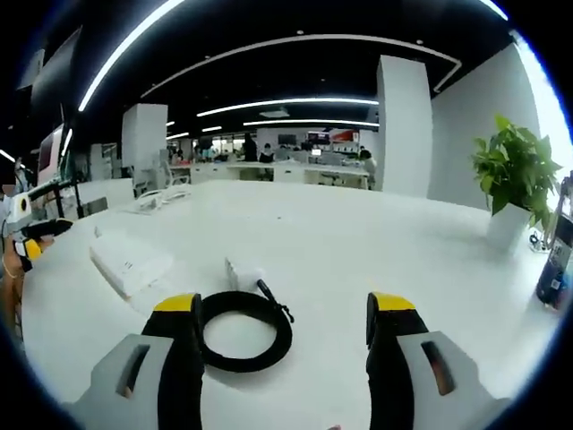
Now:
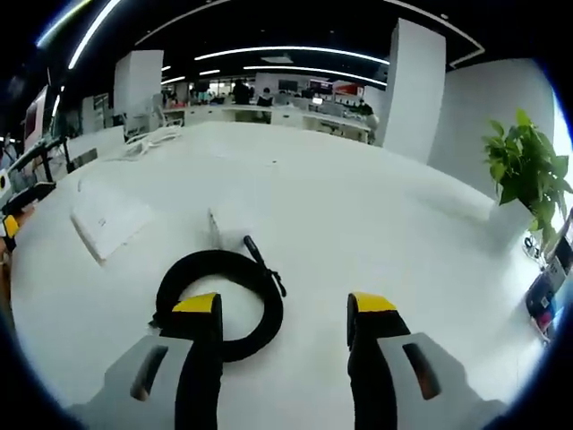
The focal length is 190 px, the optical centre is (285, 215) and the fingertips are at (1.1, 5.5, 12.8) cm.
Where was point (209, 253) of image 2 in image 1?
[227, 293]
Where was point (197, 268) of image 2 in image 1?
[216, 306]
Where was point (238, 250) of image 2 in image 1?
[252, 291]
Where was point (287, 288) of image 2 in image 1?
[295, 317]
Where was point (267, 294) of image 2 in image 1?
[279, 324]
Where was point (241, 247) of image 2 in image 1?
[255, 289]
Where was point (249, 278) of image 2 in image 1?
[262, 312]
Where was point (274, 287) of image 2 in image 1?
[284, 317]
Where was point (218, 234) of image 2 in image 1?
[236, 280]
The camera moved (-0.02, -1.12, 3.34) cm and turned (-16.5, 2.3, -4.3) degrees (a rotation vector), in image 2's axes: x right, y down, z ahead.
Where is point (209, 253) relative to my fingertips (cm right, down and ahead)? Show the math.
Match in image 1: (227, 293)
Lens distortion: too large to triangulate
Depth by eye ~ 15.6 cm
Right of the camera ~ -6.7 cm
Down from the camera ~ 3.3 cm
Offset = (right, down, depth) - fingertips = (-6.7, 3.3, 15.6) - (1.1, 5.5, 12.8) = (-7.8, -2.2, 2.8) cm
Between the fingers? no
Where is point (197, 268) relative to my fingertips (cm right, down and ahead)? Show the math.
Match in image 1: (216, 306)
Lens distortion: too large to triangulate
Depth by eye ~ 14.6 cm
Right of the camera ~ -7.5 cm
Down from the camera ~ 4.5 cm
Offset = (right, down, depth) - fingertips = (-7.5, 4.5, 14.6) - (1.1, 5.5, 12.8) = (-8.6, -1.0, 1.8) cm
Between the fingers? no
